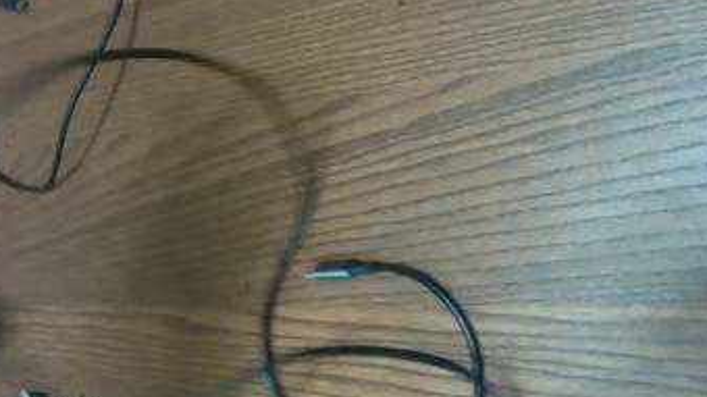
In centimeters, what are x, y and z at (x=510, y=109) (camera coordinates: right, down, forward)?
(8.0, -4.6, 33.8)

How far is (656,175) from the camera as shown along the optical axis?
0.30 m

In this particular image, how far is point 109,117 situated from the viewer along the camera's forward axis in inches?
19.46

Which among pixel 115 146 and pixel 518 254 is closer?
pixel 518 254

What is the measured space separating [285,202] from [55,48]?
0.25m

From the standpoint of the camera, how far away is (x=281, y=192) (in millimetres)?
412

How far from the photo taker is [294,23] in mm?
411

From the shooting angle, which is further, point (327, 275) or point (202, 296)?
point (202, 296)

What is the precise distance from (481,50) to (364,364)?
183mm

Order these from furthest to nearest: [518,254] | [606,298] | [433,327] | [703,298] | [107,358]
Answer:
[107,358] > [433,327] > [518,254] > [606,298] > [703,298]

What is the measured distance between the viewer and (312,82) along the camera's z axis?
1.319 feet

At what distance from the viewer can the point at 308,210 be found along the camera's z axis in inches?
15.81

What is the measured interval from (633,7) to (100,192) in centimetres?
37.5

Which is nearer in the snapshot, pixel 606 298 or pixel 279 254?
pixel 606 298

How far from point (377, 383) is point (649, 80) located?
0.21 m

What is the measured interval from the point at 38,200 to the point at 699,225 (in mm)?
462

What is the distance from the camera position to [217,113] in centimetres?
44.1

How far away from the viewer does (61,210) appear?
0.52 m

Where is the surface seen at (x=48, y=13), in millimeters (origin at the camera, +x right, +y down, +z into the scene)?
(-232, -142, 534)

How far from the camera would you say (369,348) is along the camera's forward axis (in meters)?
0.38

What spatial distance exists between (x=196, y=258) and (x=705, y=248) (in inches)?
11.95

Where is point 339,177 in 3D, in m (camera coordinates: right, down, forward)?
(-0.007, -0.012, 0.391)

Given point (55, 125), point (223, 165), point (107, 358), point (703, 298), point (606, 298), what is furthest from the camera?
point (55, 125)
